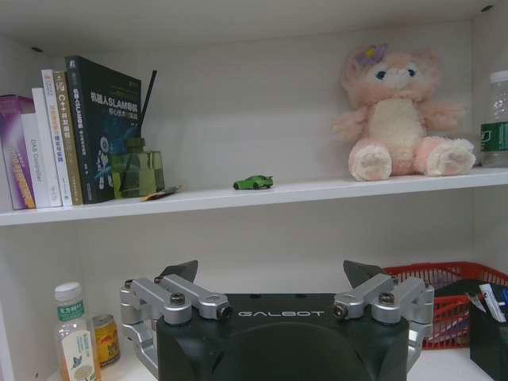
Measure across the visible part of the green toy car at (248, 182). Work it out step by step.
Actual size ≈ 7.9 cm
Edge pixels: (233, 182), (273, 182)
Size in pixels = 273 - 233 = 40 px
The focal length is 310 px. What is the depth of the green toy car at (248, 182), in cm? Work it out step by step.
Distance = focal length * actual size / size in pixels = 310 * 7.9 / 40 = 61.2 cm
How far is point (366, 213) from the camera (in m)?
0.747
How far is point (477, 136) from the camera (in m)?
0.651
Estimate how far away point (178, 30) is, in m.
0.621
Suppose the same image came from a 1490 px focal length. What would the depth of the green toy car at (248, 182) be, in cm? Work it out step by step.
Distance = focal length * actual size / size in pixels = 1490 * 7.9 / 40 = 294.3 cm
